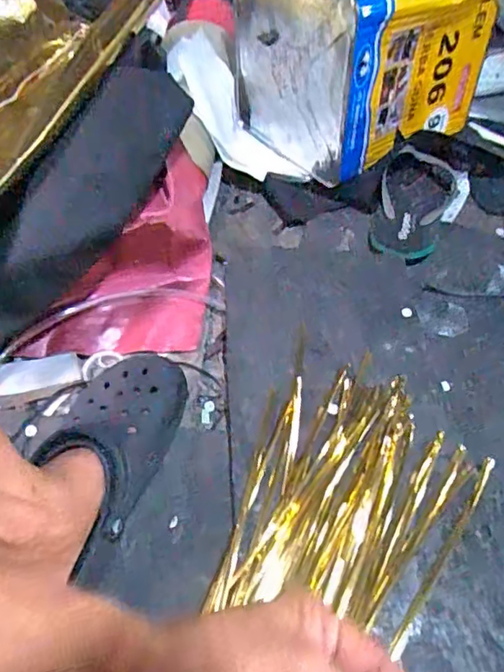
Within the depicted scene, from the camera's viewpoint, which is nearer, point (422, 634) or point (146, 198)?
point (422, 634)

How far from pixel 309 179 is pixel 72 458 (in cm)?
50.4

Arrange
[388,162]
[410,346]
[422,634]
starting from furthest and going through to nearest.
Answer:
[388,162] > [410,346] > [422,634]

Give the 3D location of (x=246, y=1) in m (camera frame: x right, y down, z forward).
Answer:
(-0.007, -0.449, 0.754)

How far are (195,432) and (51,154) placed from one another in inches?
13.53

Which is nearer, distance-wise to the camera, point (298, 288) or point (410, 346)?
point (410, 346)

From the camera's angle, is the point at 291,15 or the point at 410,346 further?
the point at 291,15

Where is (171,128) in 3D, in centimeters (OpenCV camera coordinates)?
(-9.5, -24.7, 67.1)

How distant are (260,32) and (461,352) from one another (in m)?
0.502

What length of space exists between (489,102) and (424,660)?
844 millimetres

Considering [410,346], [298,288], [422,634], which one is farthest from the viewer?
[298,288]

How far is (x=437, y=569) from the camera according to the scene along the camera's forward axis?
494 mm

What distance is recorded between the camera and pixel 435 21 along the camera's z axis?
679mm

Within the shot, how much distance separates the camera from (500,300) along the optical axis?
67.6 cm

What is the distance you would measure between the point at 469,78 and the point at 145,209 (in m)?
0.497

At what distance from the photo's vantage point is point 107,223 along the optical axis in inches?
26.58

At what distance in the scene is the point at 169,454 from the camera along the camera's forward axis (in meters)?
0.560

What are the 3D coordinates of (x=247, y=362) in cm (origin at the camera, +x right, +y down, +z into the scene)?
(-0.5, 3.0, 63.0)

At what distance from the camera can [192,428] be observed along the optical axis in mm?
582

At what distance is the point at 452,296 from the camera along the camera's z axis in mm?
679

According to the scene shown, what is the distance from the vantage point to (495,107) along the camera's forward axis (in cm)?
92.4

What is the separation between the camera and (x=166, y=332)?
2.126 ft

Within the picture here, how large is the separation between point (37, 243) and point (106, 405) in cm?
22.7
